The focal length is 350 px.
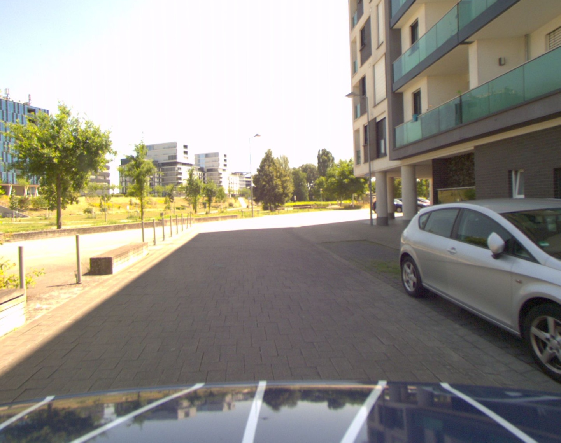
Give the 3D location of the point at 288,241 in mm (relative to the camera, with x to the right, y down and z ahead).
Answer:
(245, 791, 14326)

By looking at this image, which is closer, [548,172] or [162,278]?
[162,278]

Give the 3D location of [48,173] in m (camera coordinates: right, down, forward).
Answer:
(-13.24, -2.71, 19.34)

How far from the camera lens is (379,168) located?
18.9 metres

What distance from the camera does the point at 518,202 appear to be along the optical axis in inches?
389

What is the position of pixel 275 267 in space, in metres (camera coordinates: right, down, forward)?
(-0.16, 1.12, 8.68)

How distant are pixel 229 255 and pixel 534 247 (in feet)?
25.1

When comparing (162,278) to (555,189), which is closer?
(162,278)

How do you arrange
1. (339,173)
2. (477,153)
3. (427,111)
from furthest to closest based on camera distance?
(339,173) > (427,111) > (477,153)

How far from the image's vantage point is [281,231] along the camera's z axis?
19361mm

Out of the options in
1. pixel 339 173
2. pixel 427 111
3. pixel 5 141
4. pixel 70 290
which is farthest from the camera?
pixel 339 173

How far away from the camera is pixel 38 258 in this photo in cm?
1110

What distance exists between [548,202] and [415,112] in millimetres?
7570

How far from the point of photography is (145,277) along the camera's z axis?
804 centimetres

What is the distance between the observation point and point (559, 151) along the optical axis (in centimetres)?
839

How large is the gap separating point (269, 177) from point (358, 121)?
23.1m

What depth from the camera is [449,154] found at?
1258cm

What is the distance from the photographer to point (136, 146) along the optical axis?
1199 inches

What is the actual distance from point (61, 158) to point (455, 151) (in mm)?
18566

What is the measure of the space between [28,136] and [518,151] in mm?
23055

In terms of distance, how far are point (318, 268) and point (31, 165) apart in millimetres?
16920

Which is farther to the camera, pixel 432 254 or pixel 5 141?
pixel 5 141

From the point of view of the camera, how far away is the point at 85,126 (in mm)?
17798
